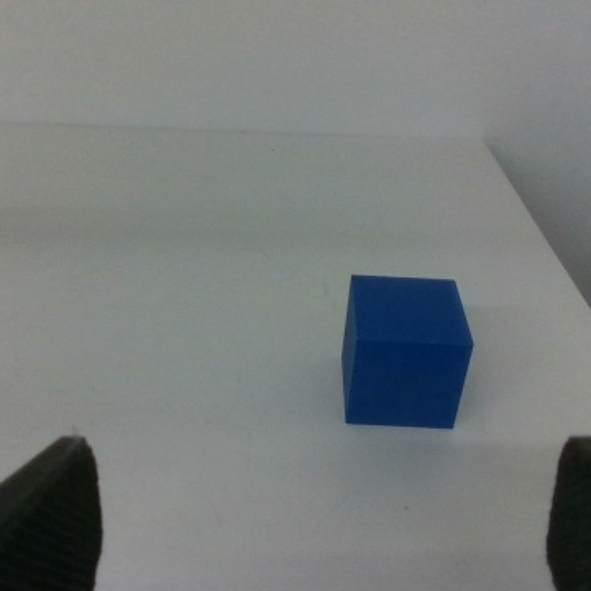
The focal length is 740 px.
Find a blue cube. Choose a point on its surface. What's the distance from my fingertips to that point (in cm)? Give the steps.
Where the fingertips would meet: pixel (322, 499), depth: about 11.9 cm
Blue cube: pixel (409, 342), depth: about 30.4 cm
Ahead = object depth - fingertip depth = 30.4 - 11.9 = 18.5 cm
Right of the fingertips: about 4.7 cm
Down from the fingertips: about -1.4 cm
Distance = sqrt(ahead^2 + right^2 + down^2) = sqrt(18.5^2 + 4.7^2 + (-1.4)^2) = 19.1 cm
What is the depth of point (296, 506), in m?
0.294
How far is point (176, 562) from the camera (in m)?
0.270
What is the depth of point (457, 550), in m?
0.280
